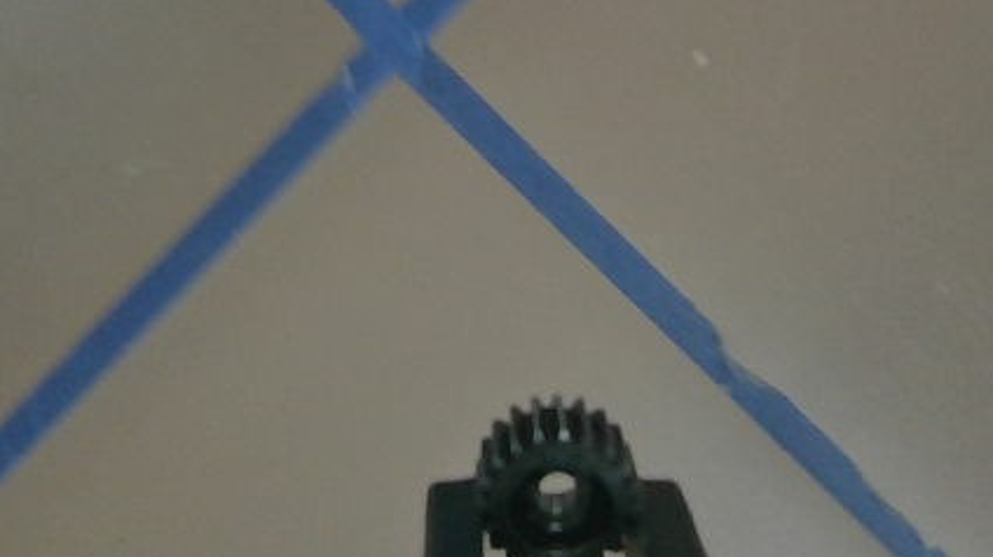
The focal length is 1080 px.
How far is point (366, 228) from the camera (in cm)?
26.0
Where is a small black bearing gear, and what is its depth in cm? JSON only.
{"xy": [574, 520], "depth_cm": 14.8}
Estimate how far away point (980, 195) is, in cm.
25.8
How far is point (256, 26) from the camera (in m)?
0.250
